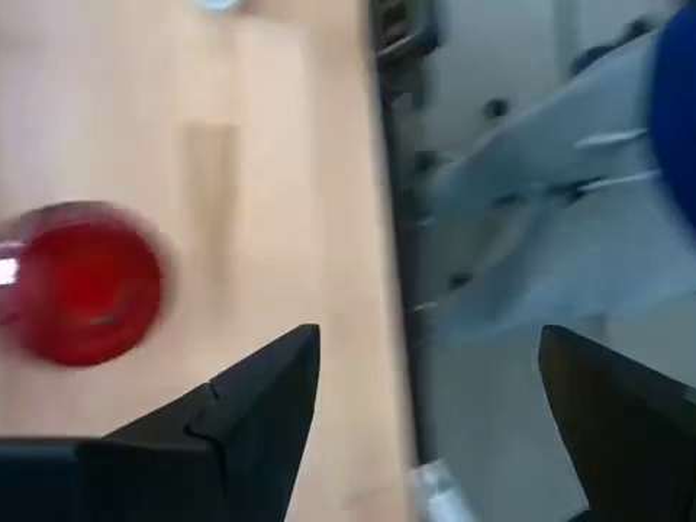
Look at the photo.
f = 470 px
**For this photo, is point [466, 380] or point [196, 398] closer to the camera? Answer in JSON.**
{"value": "point [196, 398]"}

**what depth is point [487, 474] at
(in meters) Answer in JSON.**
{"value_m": 1.480}

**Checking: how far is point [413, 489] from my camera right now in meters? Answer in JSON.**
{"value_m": 0.341}

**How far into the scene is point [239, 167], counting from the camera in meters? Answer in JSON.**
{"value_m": 0.292}

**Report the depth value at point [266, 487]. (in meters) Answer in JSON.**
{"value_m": 0.073}

